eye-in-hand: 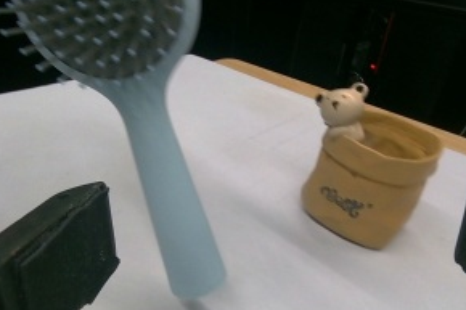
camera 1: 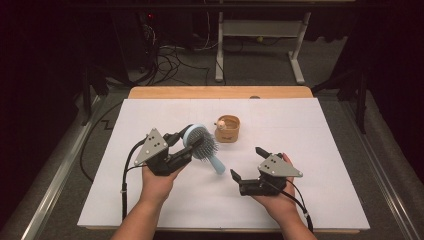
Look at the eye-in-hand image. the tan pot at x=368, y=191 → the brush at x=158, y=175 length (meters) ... 0.136
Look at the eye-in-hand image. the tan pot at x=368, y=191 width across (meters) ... 0.072
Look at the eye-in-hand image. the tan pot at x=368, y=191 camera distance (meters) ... 0.227
